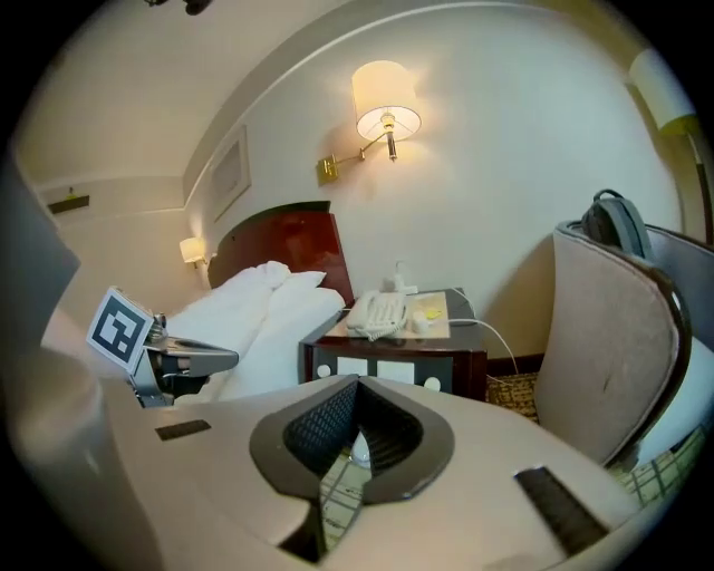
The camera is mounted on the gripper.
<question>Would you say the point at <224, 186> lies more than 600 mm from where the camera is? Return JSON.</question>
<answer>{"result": true}</answer>
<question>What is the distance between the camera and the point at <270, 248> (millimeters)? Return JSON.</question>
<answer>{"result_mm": 1049}</answer>
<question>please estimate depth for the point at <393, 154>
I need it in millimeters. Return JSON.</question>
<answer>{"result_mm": 518}</answer>
